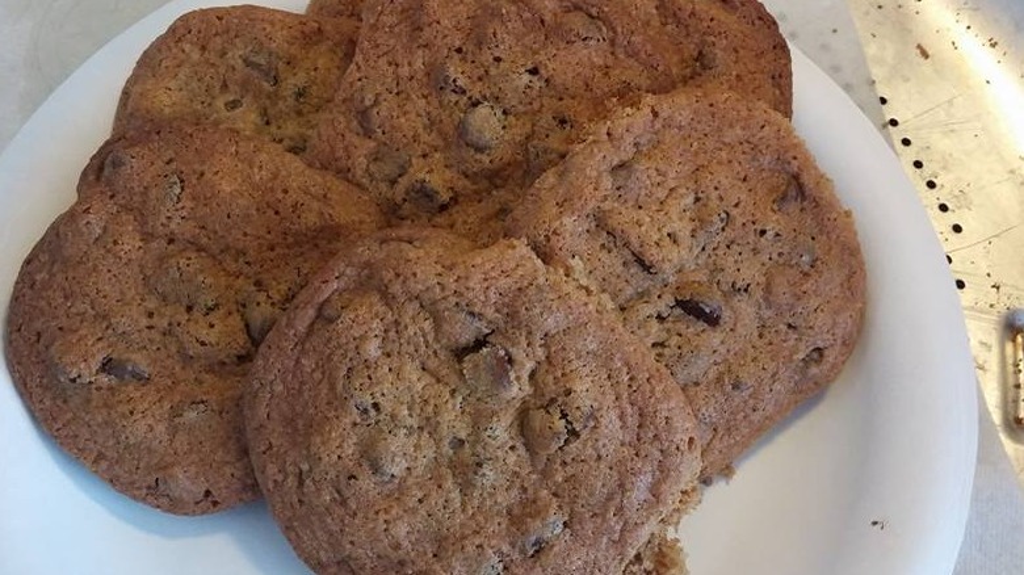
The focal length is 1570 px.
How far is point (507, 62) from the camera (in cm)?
37.1
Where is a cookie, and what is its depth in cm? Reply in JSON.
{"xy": [710, 254], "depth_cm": 35.7}
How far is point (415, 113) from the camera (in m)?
0.370
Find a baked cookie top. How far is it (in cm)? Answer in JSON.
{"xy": [170, 306], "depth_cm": 35.8}
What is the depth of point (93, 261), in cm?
36.1
